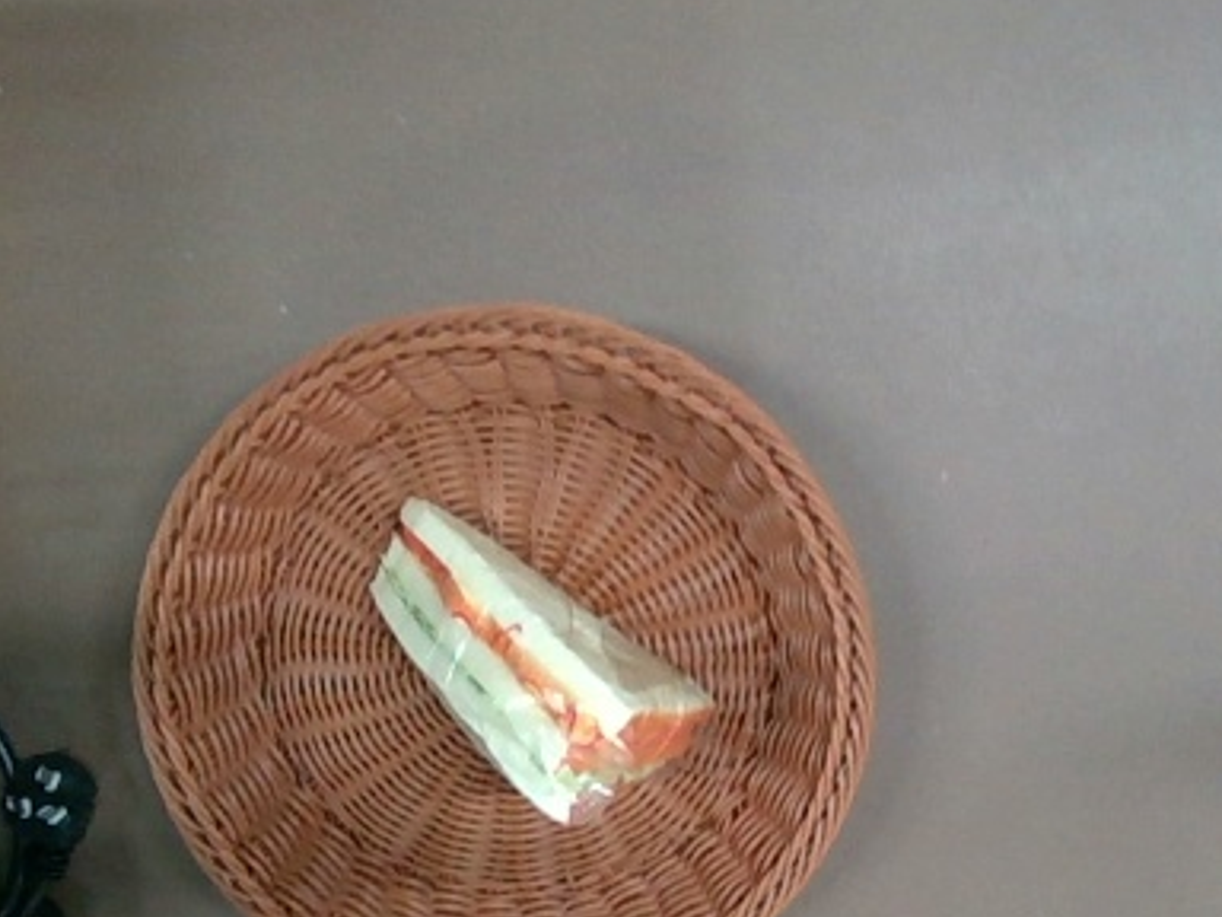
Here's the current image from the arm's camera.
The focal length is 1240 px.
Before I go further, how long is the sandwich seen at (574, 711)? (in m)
approx. 0.139 meters
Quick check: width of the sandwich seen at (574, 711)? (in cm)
approx. 6.8 centimeters
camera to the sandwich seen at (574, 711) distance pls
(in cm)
approx. 47.6 centimeters
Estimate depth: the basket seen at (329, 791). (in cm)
approx. 52.9 centimeters
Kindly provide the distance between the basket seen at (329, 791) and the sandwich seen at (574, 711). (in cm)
approx. 12.9 centimeters
